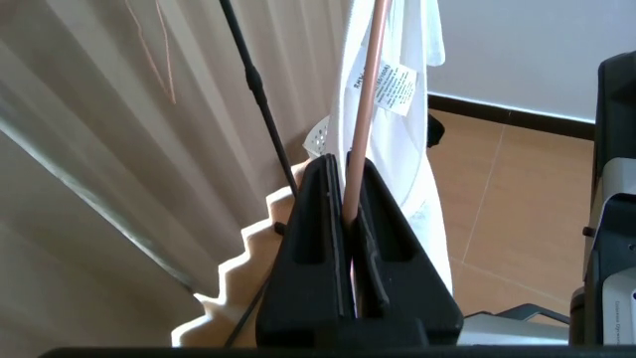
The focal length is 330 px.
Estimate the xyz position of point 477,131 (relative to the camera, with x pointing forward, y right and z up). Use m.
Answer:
(1.648, 0.817, 0.231)

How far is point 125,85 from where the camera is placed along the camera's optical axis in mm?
783

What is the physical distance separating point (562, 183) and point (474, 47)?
2.313ft

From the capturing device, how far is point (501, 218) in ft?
4.330

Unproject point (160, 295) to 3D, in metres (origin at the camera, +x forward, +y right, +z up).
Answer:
(1.081, -0.522, -0.397)

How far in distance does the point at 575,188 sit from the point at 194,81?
1512 millimetres

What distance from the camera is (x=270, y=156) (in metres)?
1.420

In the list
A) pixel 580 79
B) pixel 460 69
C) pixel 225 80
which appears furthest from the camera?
pixel 460 69

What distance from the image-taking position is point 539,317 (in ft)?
2.997

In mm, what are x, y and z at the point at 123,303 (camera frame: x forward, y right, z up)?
(966, -578, -380)

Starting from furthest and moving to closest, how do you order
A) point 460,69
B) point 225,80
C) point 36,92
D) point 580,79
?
point 460,69 → point 580,79 → point 225,80 → point 36,92

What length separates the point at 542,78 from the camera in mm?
1413

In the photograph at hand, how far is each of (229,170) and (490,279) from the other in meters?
1.031

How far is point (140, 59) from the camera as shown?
31.85 inches

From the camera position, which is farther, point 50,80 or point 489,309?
point 489,309

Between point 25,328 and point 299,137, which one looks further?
point 299,137

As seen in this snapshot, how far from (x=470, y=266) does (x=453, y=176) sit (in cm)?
44.1

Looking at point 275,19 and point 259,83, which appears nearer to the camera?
point 259,83

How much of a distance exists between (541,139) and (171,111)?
159.8 centimetres

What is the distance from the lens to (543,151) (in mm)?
1489

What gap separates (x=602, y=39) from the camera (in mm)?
1206

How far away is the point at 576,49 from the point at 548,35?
0.387 feet

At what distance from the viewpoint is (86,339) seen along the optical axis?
87.0 centimetres
